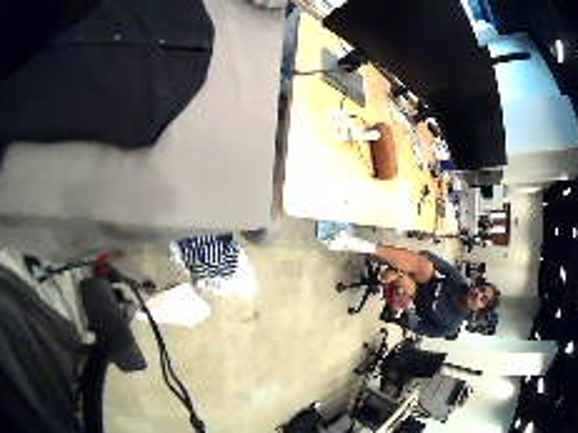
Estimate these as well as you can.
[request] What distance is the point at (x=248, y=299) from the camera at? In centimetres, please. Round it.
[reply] 120 cm
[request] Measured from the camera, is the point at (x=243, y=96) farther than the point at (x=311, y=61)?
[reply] no
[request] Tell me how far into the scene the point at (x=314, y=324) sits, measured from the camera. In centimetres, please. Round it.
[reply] 153 cm
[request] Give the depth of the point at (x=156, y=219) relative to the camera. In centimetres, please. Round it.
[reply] 25 cm
